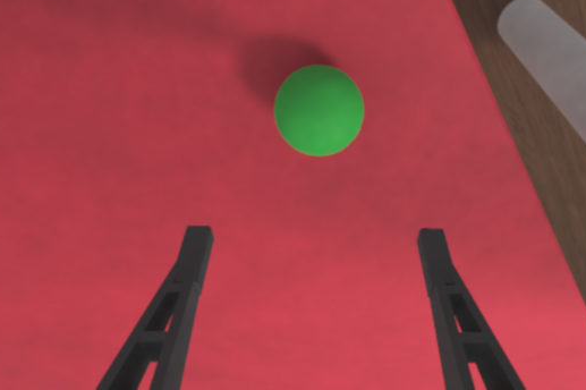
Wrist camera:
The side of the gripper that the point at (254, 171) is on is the left.
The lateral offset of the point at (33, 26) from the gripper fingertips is 0.130 m left.
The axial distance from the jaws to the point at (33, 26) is 0.098 m.
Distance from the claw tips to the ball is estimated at 0.061 m.
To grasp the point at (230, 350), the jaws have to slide left.
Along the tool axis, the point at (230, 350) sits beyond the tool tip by 0.089 m.
